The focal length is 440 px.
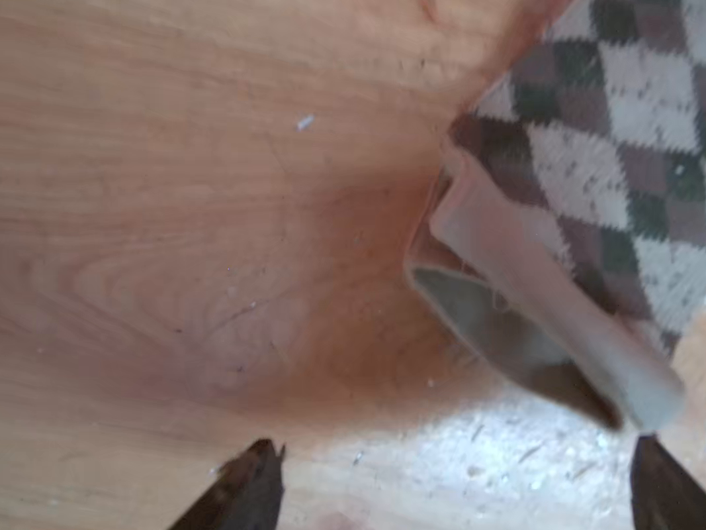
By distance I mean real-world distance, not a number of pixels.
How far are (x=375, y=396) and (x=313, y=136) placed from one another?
7.0 centimetres

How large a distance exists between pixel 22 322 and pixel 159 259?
0.037 meters

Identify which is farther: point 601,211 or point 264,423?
point 264,423

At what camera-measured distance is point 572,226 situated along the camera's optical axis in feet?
0.352

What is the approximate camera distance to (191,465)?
5.51 inches

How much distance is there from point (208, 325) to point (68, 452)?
0.047 m

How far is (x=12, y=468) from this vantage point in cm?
14.4

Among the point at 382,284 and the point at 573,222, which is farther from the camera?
the point at 382,284

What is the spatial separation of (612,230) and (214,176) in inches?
4.21

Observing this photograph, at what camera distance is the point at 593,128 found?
103 mm

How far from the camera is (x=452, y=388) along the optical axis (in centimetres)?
13.0

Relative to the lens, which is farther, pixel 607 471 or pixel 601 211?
pixel 607 471

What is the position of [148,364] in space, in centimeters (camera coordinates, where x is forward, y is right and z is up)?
(13.7, -5.2, -2.4)

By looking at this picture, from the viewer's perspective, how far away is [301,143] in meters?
0.124

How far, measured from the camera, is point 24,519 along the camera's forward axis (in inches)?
5.75

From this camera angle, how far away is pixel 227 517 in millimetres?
85

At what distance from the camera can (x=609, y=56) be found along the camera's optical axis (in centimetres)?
10.0

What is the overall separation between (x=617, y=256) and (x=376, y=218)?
0.217 ft

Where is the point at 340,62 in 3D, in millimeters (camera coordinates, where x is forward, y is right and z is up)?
(120, -3, 52)

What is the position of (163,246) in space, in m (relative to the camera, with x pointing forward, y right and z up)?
(0.131, -0.048, 0.006)

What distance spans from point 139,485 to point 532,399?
0.110 meters
